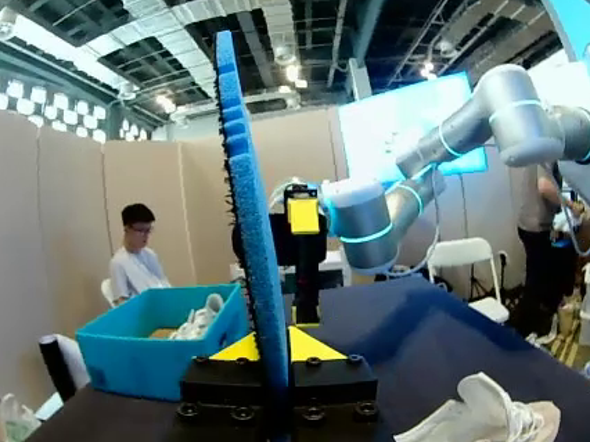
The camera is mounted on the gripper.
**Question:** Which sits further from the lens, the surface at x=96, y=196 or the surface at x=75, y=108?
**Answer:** the surface at x=75, y=108

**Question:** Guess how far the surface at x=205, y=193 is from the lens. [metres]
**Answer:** 2.72 metres

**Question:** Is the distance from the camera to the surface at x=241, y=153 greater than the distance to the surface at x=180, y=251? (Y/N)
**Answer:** N

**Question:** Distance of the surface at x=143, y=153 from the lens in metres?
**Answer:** 2.41 metres

